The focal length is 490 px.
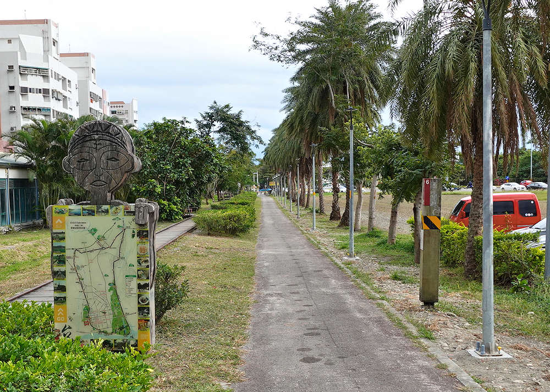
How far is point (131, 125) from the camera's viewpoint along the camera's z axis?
118 ft

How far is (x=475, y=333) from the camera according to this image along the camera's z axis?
7418mm

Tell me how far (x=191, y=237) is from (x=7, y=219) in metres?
11.4

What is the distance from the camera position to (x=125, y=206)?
19.3ft

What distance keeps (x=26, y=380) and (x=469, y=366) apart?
4.97 m

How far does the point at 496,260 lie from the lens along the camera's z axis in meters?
11.1

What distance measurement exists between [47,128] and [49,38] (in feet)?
123

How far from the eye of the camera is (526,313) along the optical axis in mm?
8711

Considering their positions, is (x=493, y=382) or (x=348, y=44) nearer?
(x=493, y=382)

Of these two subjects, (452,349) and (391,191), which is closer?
(452,349)

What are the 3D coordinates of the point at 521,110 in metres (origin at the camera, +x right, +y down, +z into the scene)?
(5.15, -1.78, 10.21)

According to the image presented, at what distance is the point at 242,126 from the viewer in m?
47.3

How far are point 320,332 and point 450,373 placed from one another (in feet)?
7.32

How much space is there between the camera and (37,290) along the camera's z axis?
35.8 feet

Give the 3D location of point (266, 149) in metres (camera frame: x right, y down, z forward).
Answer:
(-1.34, -7.33, 76.75)

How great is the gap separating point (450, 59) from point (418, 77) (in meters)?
1.56

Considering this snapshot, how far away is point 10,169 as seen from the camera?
87.8 ft

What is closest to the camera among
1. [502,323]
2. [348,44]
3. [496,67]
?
[502,323]

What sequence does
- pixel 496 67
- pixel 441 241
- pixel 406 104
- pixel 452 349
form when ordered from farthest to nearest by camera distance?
pixel 441 241, pixel 406 104, pixel 496 67, pixel 452 349

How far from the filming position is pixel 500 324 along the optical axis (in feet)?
26.2

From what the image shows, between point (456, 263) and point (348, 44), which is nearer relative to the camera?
point (456, 263)

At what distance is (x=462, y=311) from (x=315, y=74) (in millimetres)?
19544

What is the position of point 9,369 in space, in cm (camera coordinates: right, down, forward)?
(-185, 121, 342)
